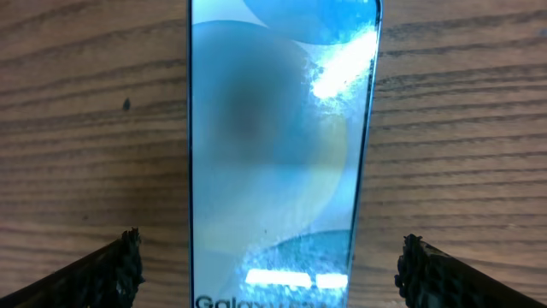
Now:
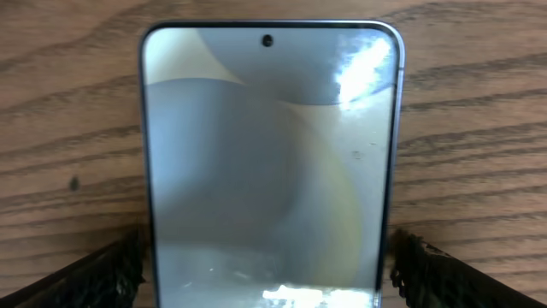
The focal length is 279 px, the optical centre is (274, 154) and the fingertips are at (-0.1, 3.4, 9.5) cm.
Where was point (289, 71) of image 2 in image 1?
[301, 17]
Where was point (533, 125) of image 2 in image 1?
[475, 70]
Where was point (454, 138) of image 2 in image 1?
[419, 78]
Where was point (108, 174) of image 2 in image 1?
[154, 98]
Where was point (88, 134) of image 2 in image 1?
[140, 65]
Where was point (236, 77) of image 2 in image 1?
[261, 21]
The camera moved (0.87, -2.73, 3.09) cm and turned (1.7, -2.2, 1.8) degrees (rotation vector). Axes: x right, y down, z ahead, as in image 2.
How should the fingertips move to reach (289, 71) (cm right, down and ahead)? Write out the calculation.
Same point in image 1: (301, 17)
Lens distortion: small
Without the rotation = (301, 17) rotated by (-1.7, 2.2, -1.8) degrees = (307, 26)
Shift in y = 26 - 71 = -45 px
Pixels from centre = 26 - 154 = -128 px
Depth = (focal length * move down - pixels from centre * move ahead) / shift = (279 * (-2.73) - (-128) * 3.09) / (-45) = (-761.67 - (-395.52)) / (-45) = -366.15 / (-45) = 8.1 cm
Right of the camera = (x - centre x) * depth / focal length = (289 - 274) * 8.1 / 279 = 0.4 cm
Down from the camera = (y - centre y) * depth / focal length = (71 - 154) * 8.1 / 279 = -2.4 cm
From the fingertips = (right, down, depth) - fingertips = (0.4, -2.4, 8.1) - (-0.1, 3.4, 9.5) = (0.5, -5.8, -1.4) cm
Would the fingertips close on that exact spot? no
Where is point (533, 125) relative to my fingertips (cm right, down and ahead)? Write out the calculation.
Same point in image 1: (475, 70)
Lens distortion: small
Without the rotation = (475, 70) rotated by (-1.7, 2.2, -1.8) degrees = (487, 70)
Shift in y = 70 - 125 = -55 px
Pixels from centre = 70 - 154 = -84 px
Depth = (focal length * move down - pixels from centre * move ahead) / shift = (279 * (-2.73) - (-84) * 3.09) / (-55) = (-761.67 - (-259.56)) / (-55) = -502.11 / (-55) = 9.1 cm
Right of the camera = (x - centre x) * depth / focal length = (533 - 274) * 9.1 / 279 = 8.4 cm
Down from the camera = (y - centre y) * depth / focal length = (125 - 154) * 9.1 / 279 = -0.9 cm
From the fingertips = (right, down, depth) - fingertips = (8.4, -0.9, 9.1) - (-0.1, 3.4, 9.5) = (8.5, -4.3, -0.4) cm
Would the fingertips close on that exact spot? no
